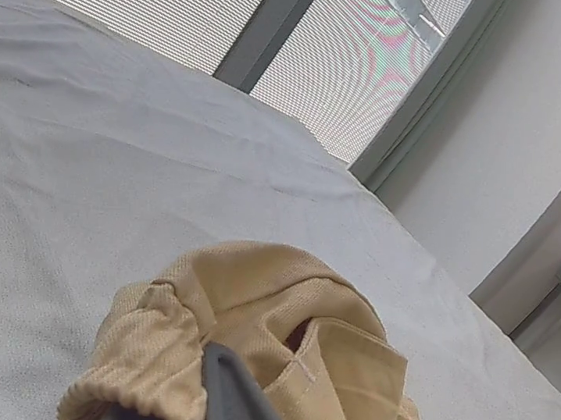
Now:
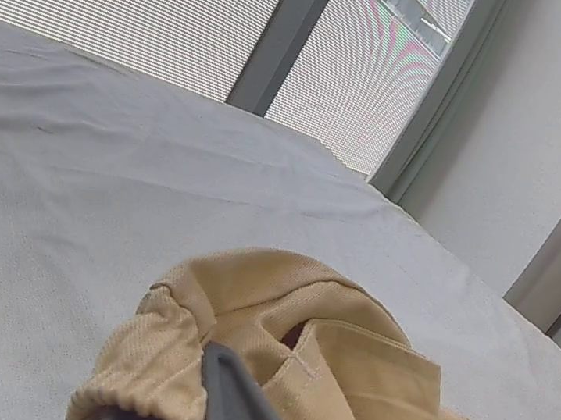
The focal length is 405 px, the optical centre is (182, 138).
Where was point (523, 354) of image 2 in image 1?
[478, 348]
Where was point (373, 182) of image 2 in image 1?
[353, 169]
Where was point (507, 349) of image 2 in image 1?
[463, 341]
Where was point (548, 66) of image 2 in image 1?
[537, 74]
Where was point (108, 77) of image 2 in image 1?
[95, 39]
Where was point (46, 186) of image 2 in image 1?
[18, 135]
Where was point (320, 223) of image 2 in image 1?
[290, 199]
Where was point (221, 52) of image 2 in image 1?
[212, 26]
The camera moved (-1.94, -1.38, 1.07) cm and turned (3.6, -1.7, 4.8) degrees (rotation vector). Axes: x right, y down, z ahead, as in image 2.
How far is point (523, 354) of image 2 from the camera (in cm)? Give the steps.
In image 1: (478, 348)
Lens distortion: too large to triangulate
Depth by eye ≈ 58.1 cm
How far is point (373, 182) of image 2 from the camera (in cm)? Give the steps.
In image 1: (353, 169)
Lens distortion: too large to triangulate
Depth by eye ≈ 196.9 cm
